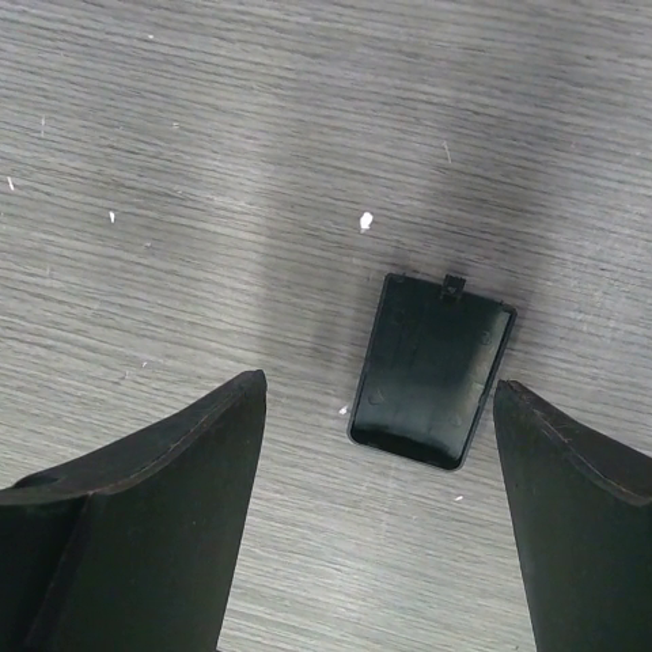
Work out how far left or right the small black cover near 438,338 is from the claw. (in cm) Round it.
right: 2cm
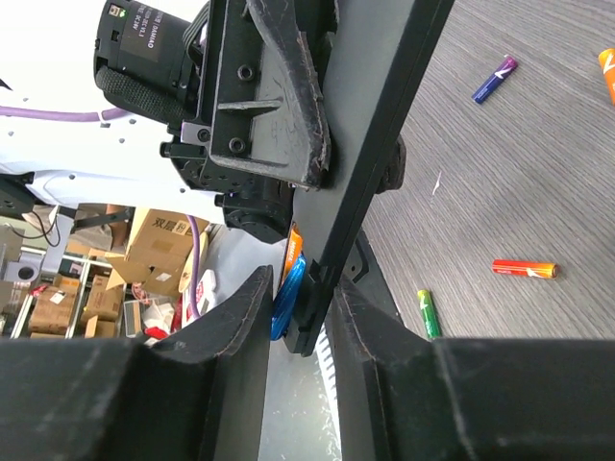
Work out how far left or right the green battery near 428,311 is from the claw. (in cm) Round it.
right: 10cm
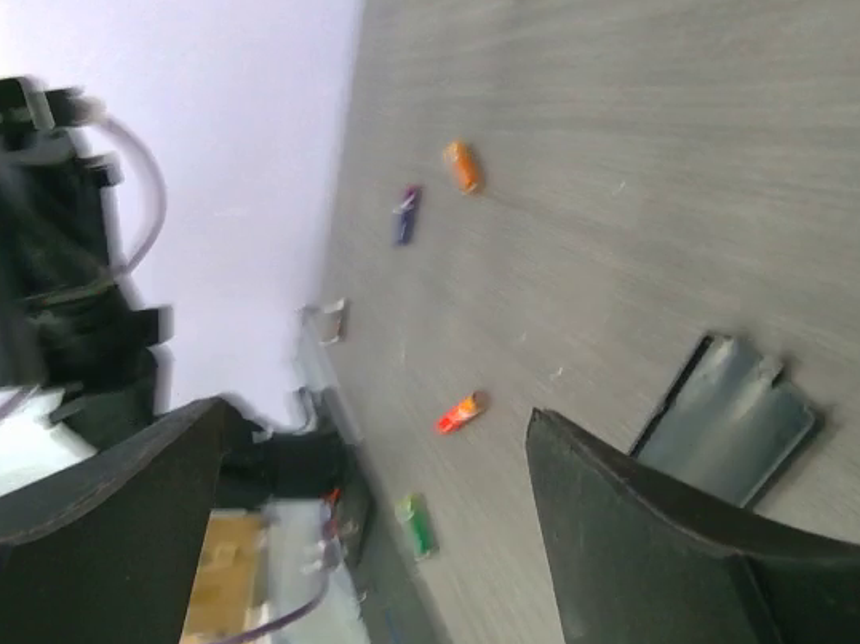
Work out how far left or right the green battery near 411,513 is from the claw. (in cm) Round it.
right: 2cm
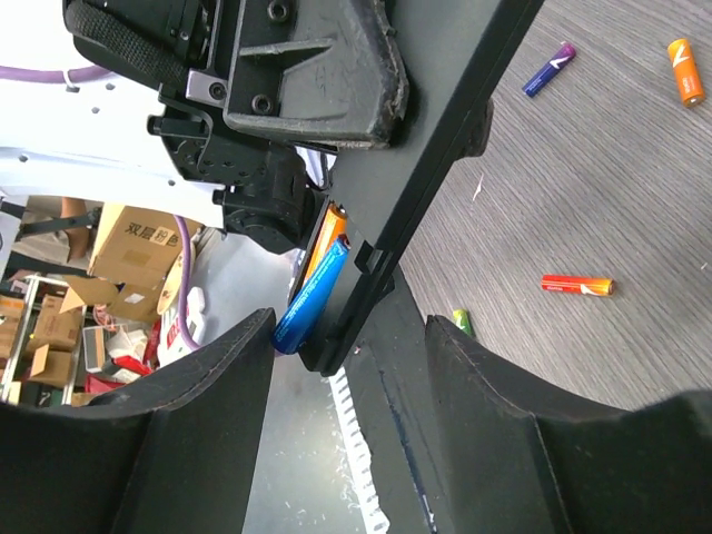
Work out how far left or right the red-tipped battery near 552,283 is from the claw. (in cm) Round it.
right: 13cm
